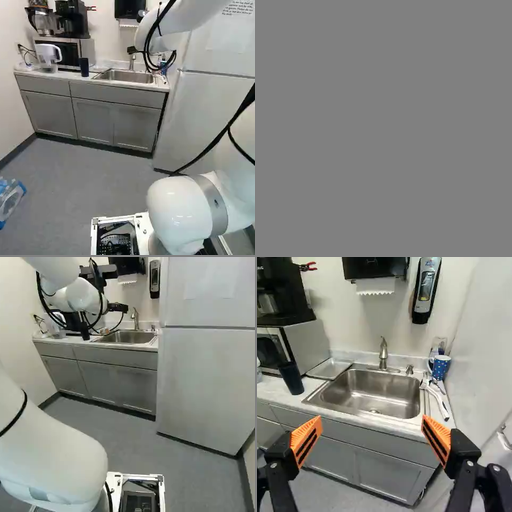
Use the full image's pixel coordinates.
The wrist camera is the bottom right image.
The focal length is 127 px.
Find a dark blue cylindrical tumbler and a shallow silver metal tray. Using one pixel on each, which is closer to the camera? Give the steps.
Dark blue cylindrical tumbler: pixel (292, 378), depth ≈ 66.5 cm
Shallow silver metal tray: pixel (330, 368), depth ≈ 98.2 cm
Depths: 66.5 < 98.2
Closer: dark blue cylindrical tumbler
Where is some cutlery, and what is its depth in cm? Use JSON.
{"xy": [436, 383], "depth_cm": 79.0}
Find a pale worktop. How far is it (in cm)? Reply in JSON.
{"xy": [271, 390], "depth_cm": 76.5}
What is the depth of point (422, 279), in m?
0.64
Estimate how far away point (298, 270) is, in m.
0.72
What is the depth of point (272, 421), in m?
0.84
